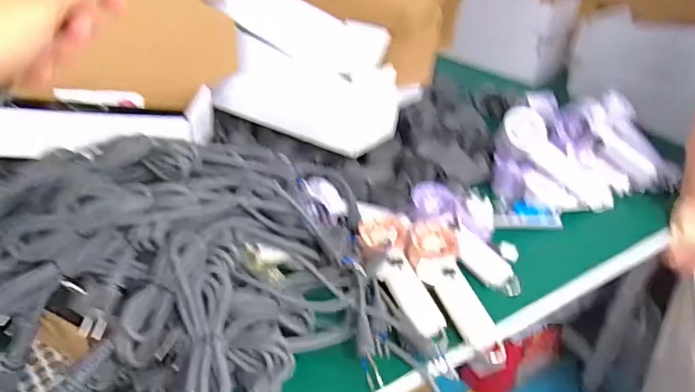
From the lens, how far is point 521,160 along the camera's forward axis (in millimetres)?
905

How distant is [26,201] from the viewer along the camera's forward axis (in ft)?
1.973

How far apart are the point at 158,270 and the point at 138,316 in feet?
0.179

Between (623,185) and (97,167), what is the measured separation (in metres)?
0.790

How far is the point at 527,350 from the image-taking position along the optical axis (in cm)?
137.1

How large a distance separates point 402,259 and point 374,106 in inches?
13.13

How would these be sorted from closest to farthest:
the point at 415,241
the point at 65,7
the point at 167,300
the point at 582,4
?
the point at 65,7 → the point at 167,300 → the point at 415,241 → the point at 582,4

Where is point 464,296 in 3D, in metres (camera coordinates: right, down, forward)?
(0.145, 0.125, 0.666)

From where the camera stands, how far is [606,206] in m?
0.845

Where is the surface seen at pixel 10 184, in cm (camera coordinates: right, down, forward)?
(-37.6, -1.3, 60.2)

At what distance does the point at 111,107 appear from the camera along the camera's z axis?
902mm

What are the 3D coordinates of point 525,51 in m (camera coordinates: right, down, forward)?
(0.430, -0.348, 1.299)

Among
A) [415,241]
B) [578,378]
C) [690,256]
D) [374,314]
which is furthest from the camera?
[578,378]

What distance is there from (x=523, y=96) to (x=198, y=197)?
0.761 m

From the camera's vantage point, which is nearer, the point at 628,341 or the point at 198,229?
the point at 198,229

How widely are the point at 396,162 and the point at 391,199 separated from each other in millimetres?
137

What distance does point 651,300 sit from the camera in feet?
3.970

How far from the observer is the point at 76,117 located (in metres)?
0.857

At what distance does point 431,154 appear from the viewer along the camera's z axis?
0.934 metres

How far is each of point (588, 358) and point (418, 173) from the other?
0.840 meters

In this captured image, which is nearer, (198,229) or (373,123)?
(198,229)

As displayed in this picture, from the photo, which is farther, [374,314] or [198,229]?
[374,314]

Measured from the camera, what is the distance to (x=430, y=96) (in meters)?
1.180
